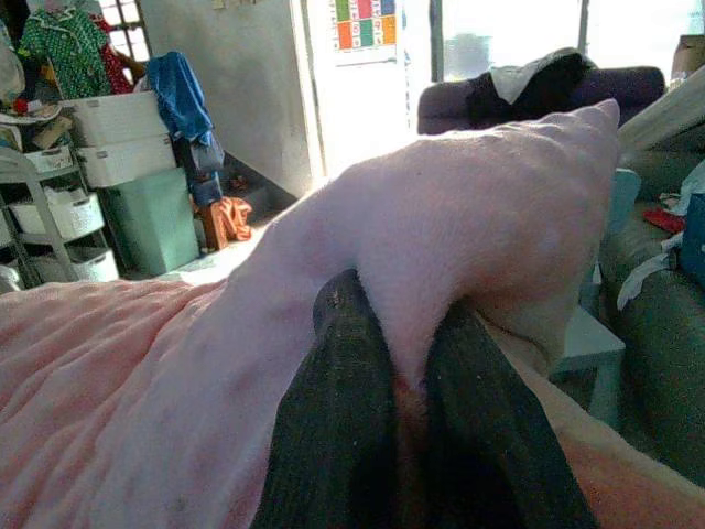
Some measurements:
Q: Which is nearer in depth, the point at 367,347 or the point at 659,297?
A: The point at 367,347
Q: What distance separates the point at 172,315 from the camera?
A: About 20 cm
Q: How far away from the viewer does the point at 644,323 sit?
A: About 98 cm
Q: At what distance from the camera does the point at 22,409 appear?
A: About 16 cm
